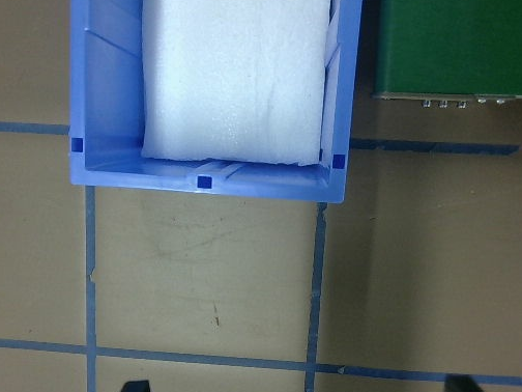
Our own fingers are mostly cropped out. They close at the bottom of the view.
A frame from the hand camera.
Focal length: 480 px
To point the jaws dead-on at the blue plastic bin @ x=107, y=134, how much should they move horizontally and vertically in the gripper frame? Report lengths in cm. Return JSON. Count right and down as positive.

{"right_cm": -13.4, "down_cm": -9.9}

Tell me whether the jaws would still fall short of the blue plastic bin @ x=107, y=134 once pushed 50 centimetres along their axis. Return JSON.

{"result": false}

